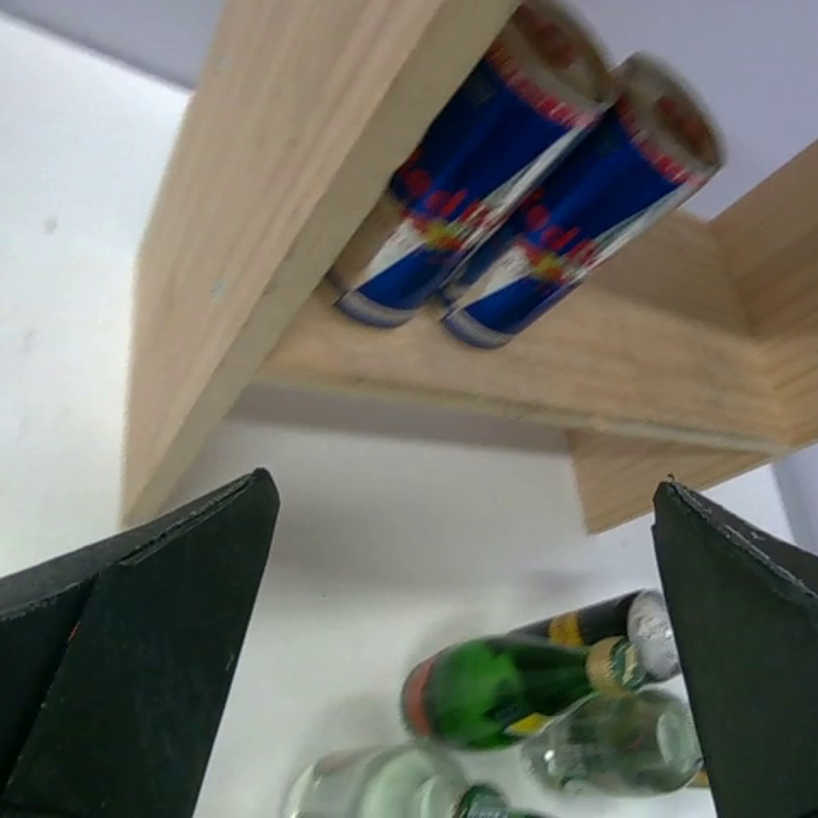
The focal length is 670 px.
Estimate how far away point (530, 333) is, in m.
0.355
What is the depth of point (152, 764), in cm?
9.9
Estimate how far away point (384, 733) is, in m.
0.436
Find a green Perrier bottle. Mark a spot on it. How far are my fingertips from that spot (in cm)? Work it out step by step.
Where the fingertips would meet: at (461, 493), depth ≈ 14.9 cm
Green Perrier bottle: at (484, 694), depth ≈ 37.9 cm
Forward = object depth − fingertip depth = 37.9 − 14.9 = 23.0 cm
Right of the fingertips ≈ 0.4 cm
Down from the fingertips ≈ 14.2 cm
Total distance = √(forward² + right² + down²) = √(23.0² + 0.4² + 14.2²) = 27.0 cm
